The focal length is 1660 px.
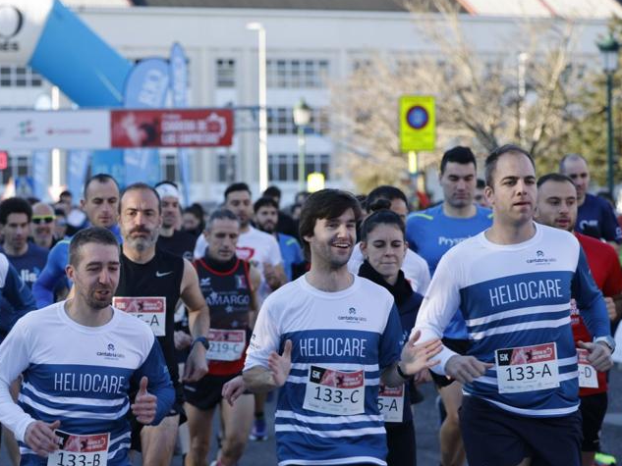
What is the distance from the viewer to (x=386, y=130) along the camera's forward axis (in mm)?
60410

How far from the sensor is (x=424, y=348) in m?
6.20

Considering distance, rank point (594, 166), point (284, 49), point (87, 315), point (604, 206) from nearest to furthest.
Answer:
point (87, 315)
point (604, 206)
point (594, 166)
point (284, 49)

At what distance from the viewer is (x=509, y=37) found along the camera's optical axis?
64604mm

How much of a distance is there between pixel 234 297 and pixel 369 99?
5109cm

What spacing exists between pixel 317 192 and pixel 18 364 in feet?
4.32

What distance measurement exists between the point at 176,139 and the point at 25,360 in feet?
69.4

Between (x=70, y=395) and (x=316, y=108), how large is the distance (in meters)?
69.0

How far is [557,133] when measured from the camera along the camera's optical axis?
185 feet

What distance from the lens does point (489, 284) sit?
642cm

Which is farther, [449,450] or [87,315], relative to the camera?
[449,450]

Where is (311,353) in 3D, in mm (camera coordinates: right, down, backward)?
(0, 448, -6164)

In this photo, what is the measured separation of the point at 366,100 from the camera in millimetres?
61586

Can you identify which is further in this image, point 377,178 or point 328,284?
point 377,178

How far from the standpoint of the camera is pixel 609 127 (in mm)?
32390

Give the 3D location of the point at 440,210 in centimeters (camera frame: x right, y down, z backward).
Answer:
(76, -13, -986)

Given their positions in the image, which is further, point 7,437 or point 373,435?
point 7,437

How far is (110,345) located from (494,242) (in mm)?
1574

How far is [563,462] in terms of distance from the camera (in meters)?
6.37

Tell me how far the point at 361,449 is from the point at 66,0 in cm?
6479

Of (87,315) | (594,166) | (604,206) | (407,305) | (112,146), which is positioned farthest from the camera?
(594,166)

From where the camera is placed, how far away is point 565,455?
21.0ft

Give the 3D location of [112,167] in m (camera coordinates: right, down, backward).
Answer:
(-3.52, -1.17, -29.44)
